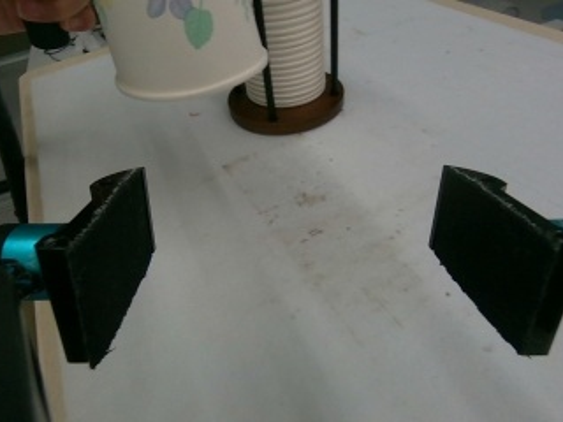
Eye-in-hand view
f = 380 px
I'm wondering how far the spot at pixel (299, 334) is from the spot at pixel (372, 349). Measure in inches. 1.4 in
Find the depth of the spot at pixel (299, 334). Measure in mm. 199 mm
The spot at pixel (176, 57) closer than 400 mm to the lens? yep
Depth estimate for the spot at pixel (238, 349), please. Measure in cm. 19.6 cm
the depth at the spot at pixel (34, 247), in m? 0.070 m
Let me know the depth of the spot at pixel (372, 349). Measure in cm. 19.1 cm
